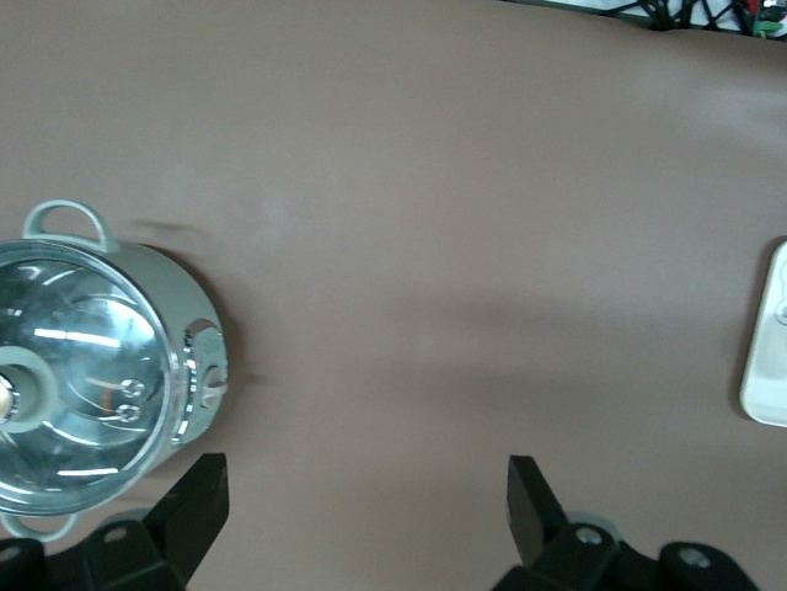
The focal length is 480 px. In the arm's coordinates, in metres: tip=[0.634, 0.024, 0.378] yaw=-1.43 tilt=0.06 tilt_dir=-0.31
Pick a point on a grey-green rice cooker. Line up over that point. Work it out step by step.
Grey-green rice cooker: pixel (113, 353)
Spot straight below the gripper: (381, 343)
Offset right in the picture: about -0.268 m
Offset up in the picture: about 0.004 m
Picture right, in the arm's axes = (cos(yaw), sin(yaw)) = (cos(-1.43), sin(-1.43)) = (0.140, -0.990)
Picture up, in the arm's axes = (-sin(yaw), cos(yaw)) = (0.990, 0.140)
Move = offset right * picture right + offset up * picture up = -0.268 * (0.140, -0.990) + 0.004 * (0.990, 0.140) = (-0.034, 0.266) m
New position = tip + move = (0.634, 0.024) + (-0.034, 0.266) = (0.600, 0.290) m
Distance to move = sqrt((-0.034)^2 + 0.266^2) = 0.268 m
Lined up to begin with (within 0.02 m)? 0.268 >= 0.02, so no
